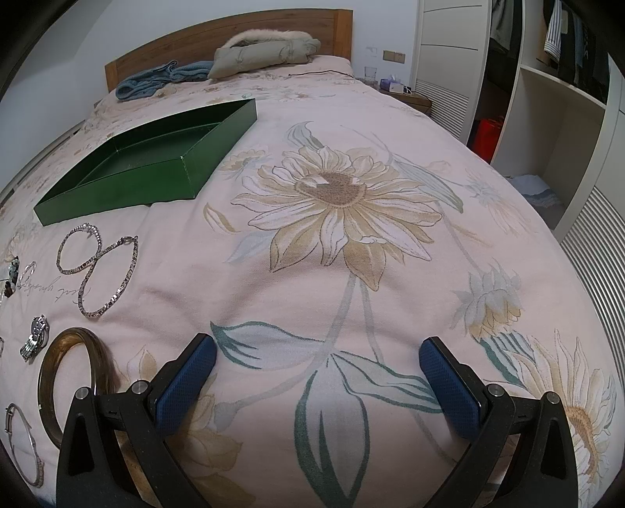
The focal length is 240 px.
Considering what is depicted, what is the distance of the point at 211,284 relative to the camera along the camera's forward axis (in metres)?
0.109

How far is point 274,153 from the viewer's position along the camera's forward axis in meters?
0.195

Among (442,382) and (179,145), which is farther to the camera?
(179,145)

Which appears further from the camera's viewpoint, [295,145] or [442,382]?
[295,145]

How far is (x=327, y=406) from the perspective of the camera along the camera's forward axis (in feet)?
0.239

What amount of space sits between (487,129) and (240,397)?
1.386m

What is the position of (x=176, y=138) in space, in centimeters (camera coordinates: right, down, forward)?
(-20.6, -18.5, 27.0)

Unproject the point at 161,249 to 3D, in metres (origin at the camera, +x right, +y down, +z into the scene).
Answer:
(-0.098, -0.010, 0.128)

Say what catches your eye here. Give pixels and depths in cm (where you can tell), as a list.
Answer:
- thin silver bangle (24, 446)
- brown bangle (49, 391)
- shallow green tray (117, 188): 14.6 cm
- small watch (37, 338)

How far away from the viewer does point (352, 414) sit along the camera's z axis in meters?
0.071

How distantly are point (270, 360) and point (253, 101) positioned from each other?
318mm

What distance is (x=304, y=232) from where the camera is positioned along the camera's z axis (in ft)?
0.424

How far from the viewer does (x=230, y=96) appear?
18.85 inches

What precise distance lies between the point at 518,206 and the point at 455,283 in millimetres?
157

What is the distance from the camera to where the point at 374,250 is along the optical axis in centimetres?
12.0

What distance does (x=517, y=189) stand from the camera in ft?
2.682

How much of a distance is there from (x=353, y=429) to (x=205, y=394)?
5.5 cm

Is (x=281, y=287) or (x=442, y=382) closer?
(x=442, y=382)
